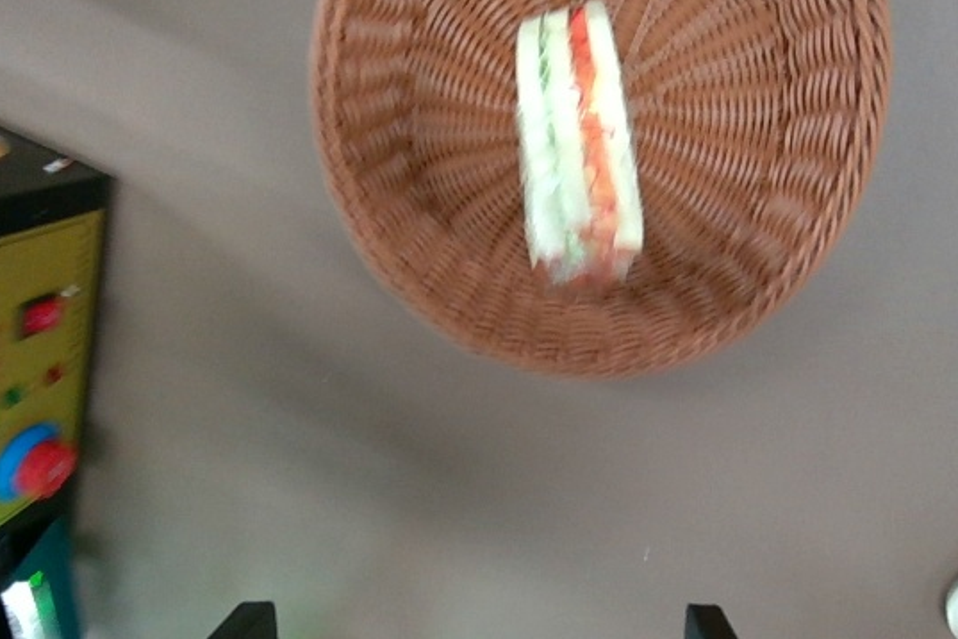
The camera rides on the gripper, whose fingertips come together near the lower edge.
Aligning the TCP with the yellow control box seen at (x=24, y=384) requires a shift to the left.
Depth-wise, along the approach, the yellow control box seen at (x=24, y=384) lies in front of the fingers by 29.3 cm.
